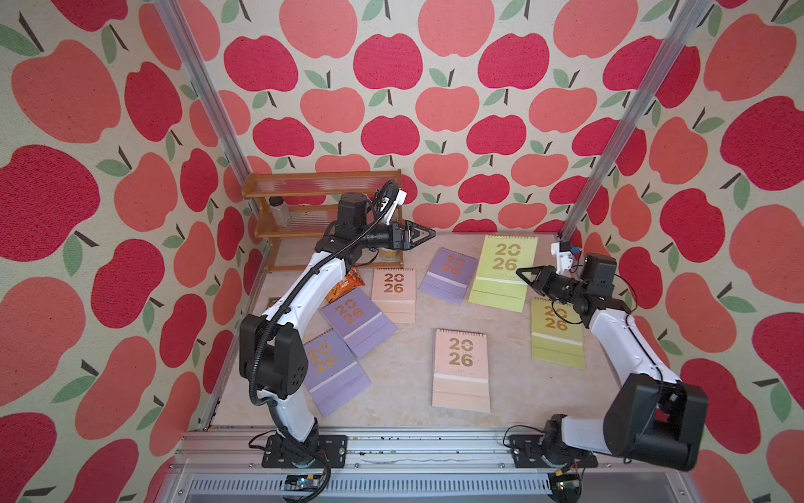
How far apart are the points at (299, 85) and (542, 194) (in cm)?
88.7
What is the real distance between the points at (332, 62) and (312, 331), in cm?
77.2
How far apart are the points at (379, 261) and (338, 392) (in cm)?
48.0
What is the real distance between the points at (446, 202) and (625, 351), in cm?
78.2
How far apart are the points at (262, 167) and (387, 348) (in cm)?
73.1
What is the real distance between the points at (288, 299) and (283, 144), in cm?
67.4
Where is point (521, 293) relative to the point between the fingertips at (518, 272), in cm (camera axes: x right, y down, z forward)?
0.0, 5.3, -2.7
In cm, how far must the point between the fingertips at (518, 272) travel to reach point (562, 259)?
11.5
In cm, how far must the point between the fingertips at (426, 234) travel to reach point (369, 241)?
15.2
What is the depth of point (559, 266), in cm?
75.6
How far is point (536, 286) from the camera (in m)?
0.745
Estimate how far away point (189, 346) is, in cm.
80.3
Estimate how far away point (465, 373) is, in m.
0.844
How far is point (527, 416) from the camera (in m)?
0.813
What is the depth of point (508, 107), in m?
0.905
